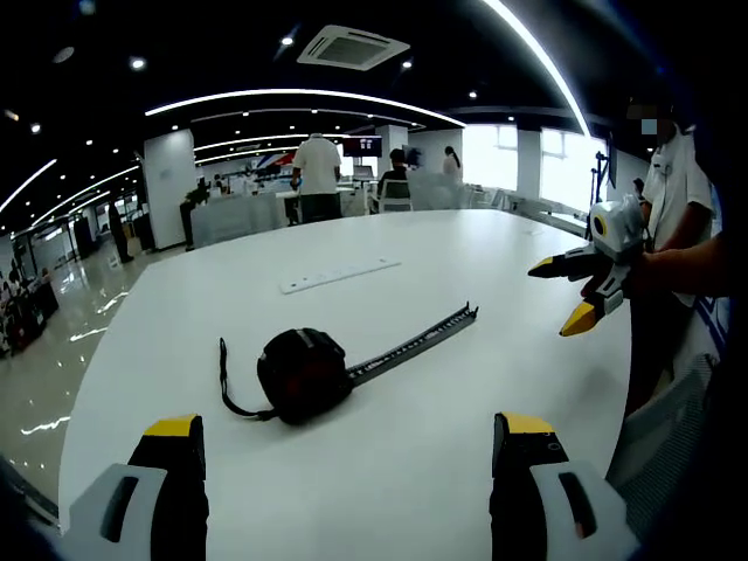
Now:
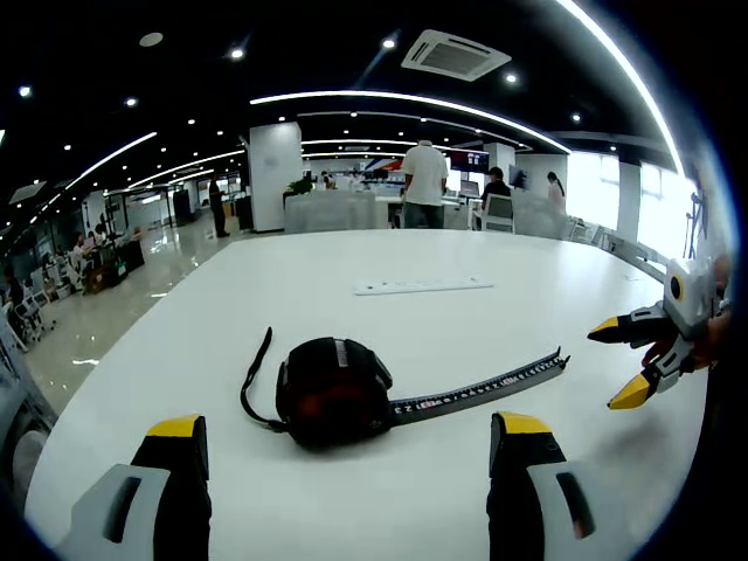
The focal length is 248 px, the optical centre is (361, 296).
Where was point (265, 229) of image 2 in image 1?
[167, 245]
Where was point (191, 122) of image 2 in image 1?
[88, 143]
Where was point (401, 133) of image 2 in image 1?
[292, 127]
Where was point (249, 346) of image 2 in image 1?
[209, 358]
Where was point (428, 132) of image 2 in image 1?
[319, 122]
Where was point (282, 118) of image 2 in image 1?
[175, 127]
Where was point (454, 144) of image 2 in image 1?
[345, 131]
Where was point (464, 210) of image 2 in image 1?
[359, 194]
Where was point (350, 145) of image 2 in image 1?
[241, 145]
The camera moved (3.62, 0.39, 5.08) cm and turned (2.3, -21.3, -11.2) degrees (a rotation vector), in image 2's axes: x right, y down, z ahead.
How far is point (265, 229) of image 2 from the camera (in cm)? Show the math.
In image 1: (167, 245)
Lens distortion: too large to triangulate
Estimated depth ~ 487.2 cm
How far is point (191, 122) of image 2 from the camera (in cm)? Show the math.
In image 1: (88, 143)
Lens distortion: too large to triangulate
Estimated depth ~ 295.5 cm
